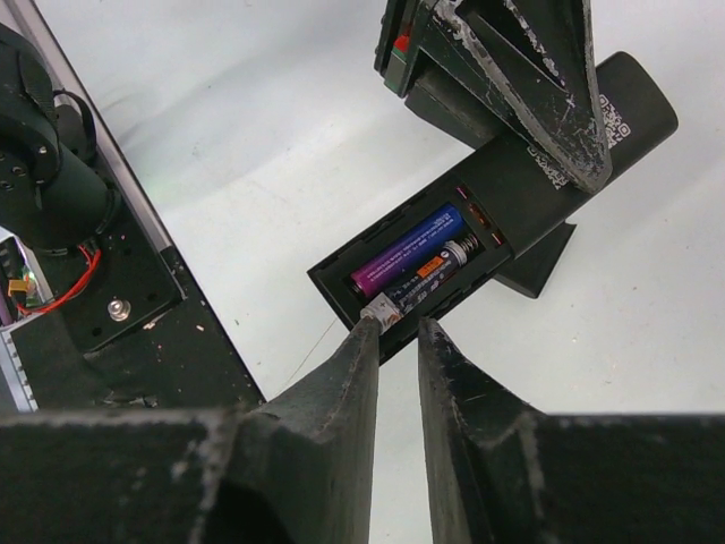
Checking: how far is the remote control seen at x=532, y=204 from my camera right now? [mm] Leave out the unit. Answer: 167
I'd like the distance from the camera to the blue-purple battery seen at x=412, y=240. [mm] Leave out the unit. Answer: 165
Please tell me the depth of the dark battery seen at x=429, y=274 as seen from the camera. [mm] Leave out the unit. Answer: 165
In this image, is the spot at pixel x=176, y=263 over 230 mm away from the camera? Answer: yes
